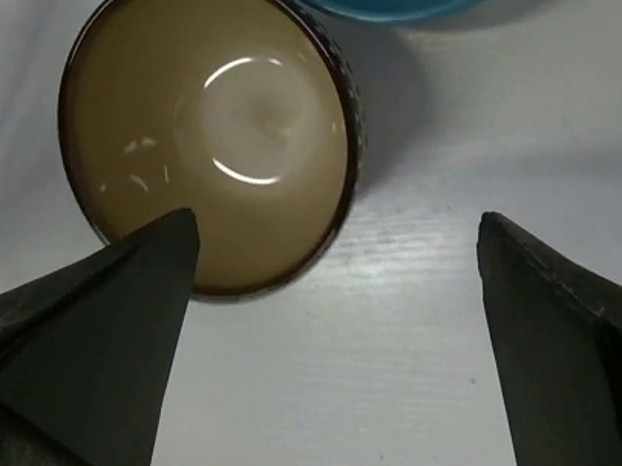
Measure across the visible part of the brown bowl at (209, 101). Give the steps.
Physical size ~ 11.1 cm
Edge pixels: (75, 45), (349, 211)
Size in the image = sqrt((349 - 75)**2 + (211 - 45)**2) = 320 px
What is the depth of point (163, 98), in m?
0.241
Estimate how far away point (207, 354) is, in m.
0.289
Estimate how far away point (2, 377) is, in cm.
6.9
